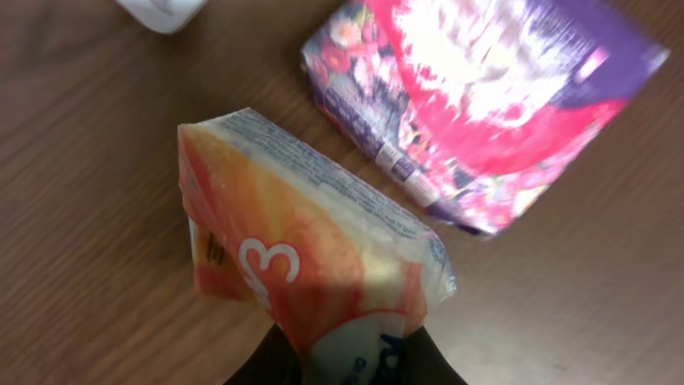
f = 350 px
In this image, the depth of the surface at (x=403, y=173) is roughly 16.1 cm.
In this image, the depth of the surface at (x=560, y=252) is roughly 19.9 cm.
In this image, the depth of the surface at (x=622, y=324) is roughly 19.3 cm.
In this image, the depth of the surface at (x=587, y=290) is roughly 19.6 cm.
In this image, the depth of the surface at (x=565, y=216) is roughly 20.1 cm.
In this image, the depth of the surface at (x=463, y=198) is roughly 15.1 cm.
